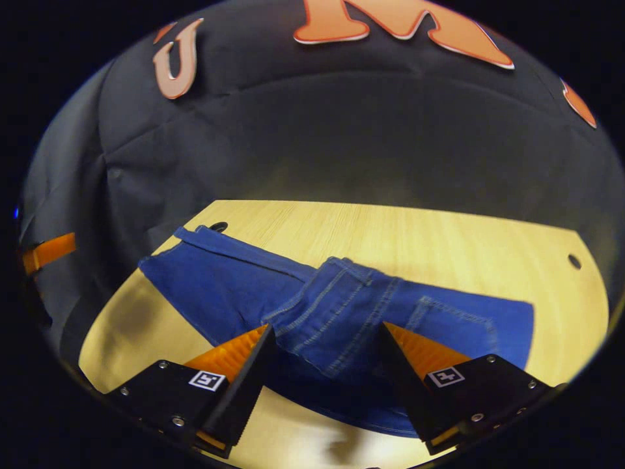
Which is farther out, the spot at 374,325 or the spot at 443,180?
spot at 443,180
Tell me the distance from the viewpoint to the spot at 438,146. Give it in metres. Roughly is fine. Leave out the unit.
0.29
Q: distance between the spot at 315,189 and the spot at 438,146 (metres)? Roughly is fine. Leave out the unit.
0.29
